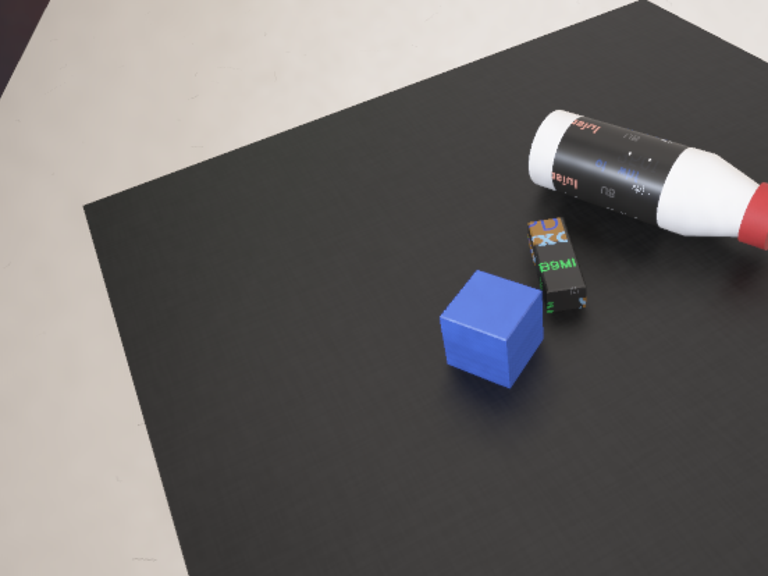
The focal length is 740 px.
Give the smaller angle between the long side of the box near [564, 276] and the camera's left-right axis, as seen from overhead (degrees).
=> ~88 degrees
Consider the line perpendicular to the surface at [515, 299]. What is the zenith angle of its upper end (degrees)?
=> ~0 degrees
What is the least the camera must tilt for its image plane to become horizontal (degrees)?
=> ~48 degrees
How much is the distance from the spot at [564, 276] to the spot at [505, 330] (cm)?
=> ~6.0 cm
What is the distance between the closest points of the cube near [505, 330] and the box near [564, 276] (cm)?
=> ~1.6 cm
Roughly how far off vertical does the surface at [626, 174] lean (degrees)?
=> ~36 degrees
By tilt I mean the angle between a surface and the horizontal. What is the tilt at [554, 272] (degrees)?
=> ~0 degrees
